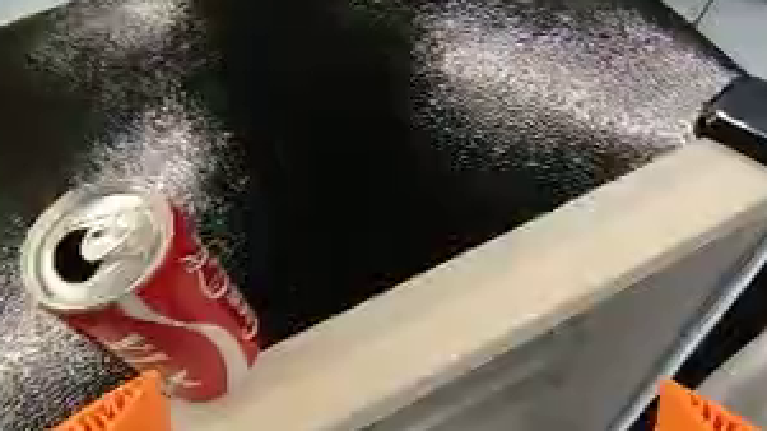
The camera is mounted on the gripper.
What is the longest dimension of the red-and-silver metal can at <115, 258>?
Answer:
4.3 inches
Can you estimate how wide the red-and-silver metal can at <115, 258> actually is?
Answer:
2.3 inches
